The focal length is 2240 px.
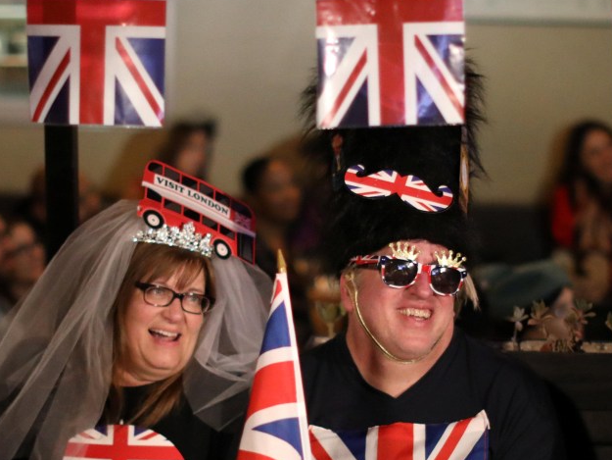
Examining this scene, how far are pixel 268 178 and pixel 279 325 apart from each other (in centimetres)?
766

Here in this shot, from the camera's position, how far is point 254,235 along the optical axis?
6588mm

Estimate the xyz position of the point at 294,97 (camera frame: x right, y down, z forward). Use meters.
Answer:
(-0.09, -1.02, 17.29)

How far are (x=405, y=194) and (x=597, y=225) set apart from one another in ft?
20.3

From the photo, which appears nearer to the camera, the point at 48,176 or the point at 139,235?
the point at 139,235

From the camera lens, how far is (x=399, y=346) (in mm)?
5797

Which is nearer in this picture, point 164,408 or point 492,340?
point 164,408

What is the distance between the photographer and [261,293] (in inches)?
262

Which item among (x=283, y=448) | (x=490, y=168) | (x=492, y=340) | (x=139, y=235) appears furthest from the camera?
(x=490, y=168)

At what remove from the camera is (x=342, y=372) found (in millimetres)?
6123

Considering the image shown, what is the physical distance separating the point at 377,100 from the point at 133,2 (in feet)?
2.86

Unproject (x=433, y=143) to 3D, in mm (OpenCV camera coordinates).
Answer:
(360, -244, 6327)

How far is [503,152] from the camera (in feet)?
55.9

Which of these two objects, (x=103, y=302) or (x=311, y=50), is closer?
(x=103, y=302)

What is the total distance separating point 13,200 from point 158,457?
11.8 m

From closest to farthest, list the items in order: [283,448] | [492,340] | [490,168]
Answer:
[283,448]
[492,340]
[490,168]

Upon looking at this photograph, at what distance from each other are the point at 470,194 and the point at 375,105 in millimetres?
418

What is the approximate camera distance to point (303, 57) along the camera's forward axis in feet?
56.2

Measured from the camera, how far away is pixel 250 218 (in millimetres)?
6588

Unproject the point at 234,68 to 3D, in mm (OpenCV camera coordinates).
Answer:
(-550, -1245, 17202)

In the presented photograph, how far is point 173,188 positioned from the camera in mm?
6228

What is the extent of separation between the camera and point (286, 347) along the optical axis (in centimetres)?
537

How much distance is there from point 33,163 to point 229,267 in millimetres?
11404
